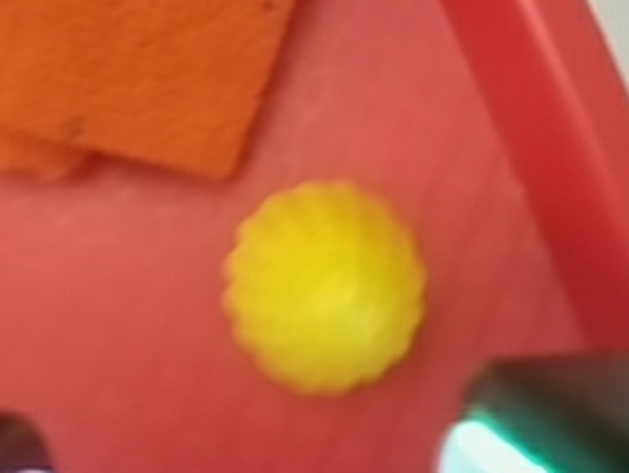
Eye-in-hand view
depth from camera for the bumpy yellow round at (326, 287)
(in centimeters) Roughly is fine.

Roughly 12 cm.

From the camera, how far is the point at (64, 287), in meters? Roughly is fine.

That's 0.14 m.

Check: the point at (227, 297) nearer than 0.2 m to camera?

yes

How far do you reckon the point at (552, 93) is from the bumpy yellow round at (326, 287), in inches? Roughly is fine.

It comes to 2 in.

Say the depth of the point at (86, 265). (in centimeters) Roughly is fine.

About 14 cm.

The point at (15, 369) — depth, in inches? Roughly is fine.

About 5 in.

